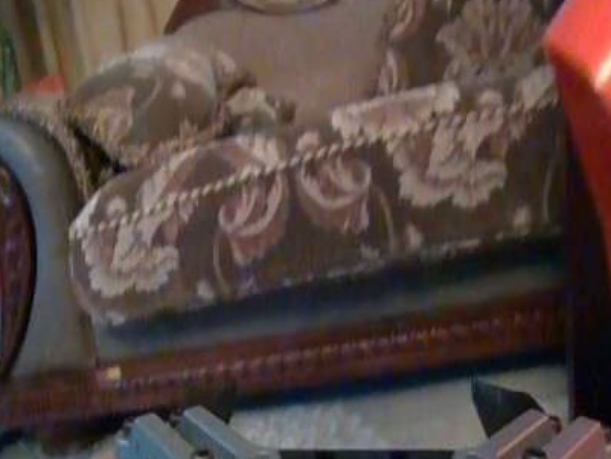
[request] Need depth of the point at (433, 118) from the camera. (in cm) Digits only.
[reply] 86.0
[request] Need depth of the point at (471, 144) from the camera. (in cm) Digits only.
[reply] 83.9
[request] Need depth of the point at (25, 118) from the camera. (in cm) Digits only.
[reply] 103.6
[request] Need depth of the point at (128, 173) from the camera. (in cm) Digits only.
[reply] 101.9
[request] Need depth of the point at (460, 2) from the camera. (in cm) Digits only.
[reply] 138.1
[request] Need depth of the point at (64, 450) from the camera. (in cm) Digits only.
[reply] 116.9
